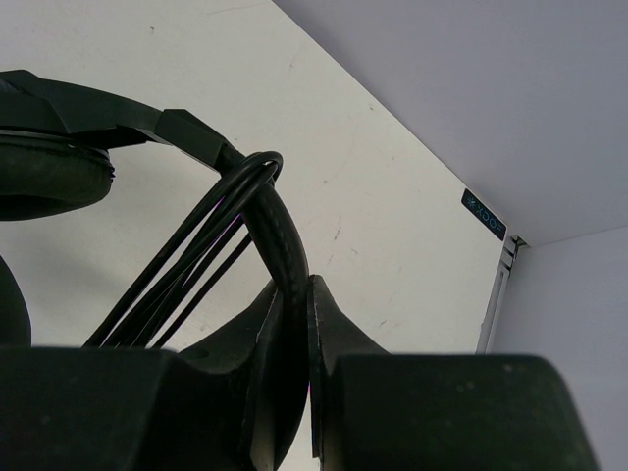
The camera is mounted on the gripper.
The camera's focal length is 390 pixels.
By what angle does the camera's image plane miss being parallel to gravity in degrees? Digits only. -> 58
